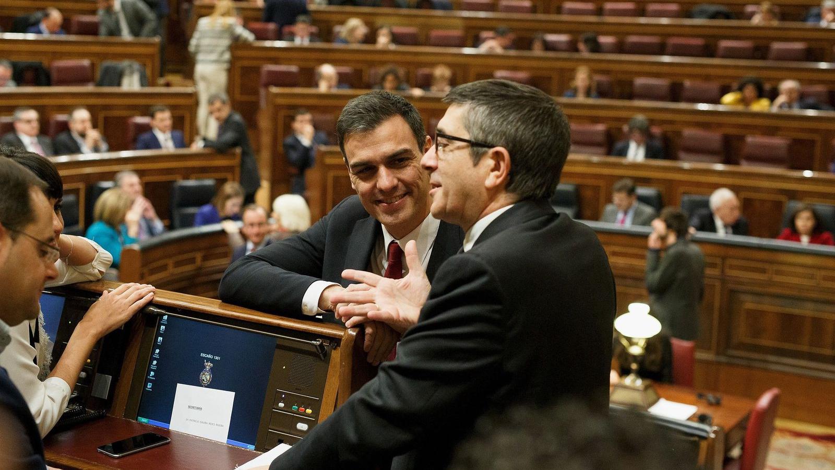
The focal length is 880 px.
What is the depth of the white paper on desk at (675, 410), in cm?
418.0
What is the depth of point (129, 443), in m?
1.64
